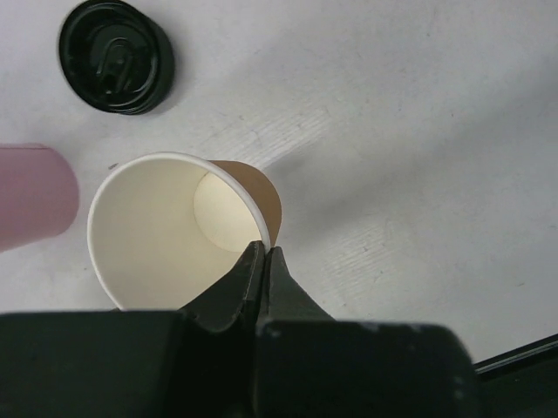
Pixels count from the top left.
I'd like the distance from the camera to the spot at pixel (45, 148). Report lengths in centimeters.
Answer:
Approx. 35.6cm.
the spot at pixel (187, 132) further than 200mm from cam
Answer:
Yes.
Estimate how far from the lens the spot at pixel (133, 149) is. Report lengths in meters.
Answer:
Approx. 0.346m.
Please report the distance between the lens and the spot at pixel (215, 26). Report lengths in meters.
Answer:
Approx. 0.310m.
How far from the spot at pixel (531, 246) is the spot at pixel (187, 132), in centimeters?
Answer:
Approx. 32.9cm.
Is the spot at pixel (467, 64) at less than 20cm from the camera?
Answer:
No.
